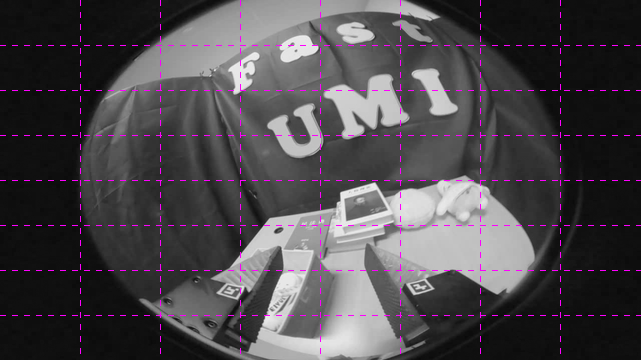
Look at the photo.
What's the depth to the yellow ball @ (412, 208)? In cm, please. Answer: The yellow ball @ (412, 208) sits about 48.7 cm away.
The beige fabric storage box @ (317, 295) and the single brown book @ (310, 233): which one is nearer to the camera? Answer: It's the beige fabric storage box.
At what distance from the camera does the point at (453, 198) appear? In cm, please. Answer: I'd say 44.9 cm.
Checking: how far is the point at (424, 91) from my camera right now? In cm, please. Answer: Somewhere near 58.2 cm.
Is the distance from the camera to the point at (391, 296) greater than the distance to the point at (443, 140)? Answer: No
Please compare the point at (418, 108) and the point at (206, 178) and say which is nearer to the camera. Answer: The point at (418, 108) is closer to the camera.
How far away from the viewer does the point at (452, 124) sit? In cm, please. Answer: Its depth is about 61.1 cm.
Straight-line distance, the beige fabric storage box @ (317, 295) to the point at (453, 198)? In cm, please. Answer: Somewhere around 54.9 cm.
